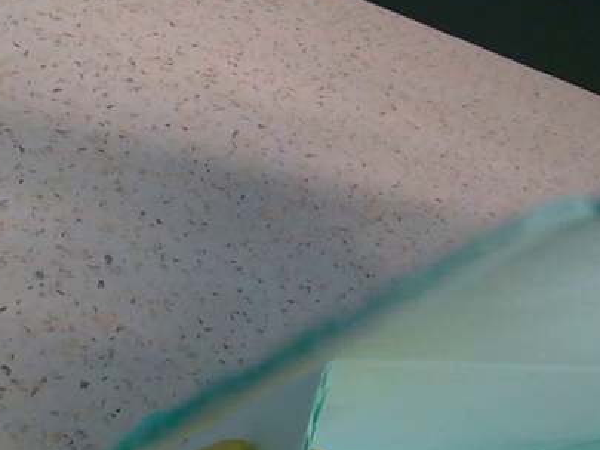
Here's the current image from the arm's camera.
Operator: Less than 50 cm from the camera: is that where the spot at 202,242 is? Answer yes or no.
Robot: Yes
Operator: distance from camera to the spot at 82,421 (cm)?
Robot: 18.2 cm
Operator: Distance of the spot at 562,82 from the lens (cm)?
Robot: 51.0 cm
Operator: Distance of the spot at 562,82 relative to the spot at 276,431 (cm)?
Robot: 51.0 cm
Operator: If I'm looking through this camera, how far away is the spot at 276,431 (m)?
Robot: 0.077 m
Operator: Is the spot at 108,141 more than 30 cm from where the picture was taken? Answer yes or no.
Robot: No
